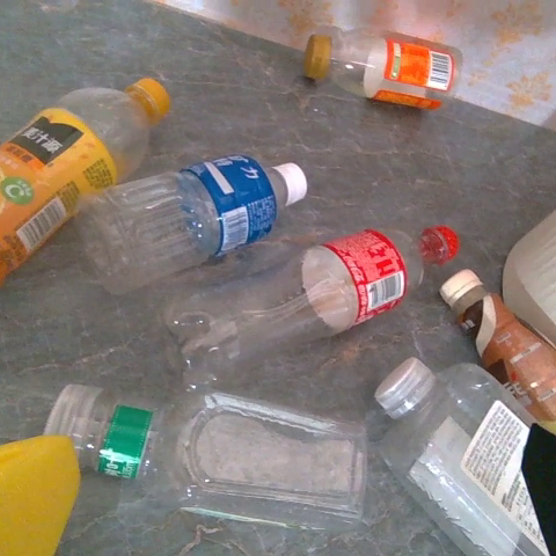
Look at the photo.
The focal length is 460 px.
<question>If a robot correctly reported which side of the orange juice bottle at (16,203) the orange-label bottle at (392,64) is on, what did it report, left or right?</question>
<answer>right</answer>
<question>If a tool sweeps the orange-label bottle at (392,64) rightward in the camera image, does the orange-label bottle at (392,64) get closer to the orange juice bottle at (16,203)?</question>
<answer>no</answer>
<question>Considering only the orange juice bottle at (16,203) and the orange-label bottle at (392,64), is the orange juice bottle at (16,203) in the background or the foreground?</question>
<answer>the foreground</answer>
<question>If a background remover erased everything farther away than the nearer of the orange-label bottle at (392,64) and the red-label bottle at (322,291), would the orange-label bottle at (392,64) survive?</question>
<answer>no</answer>
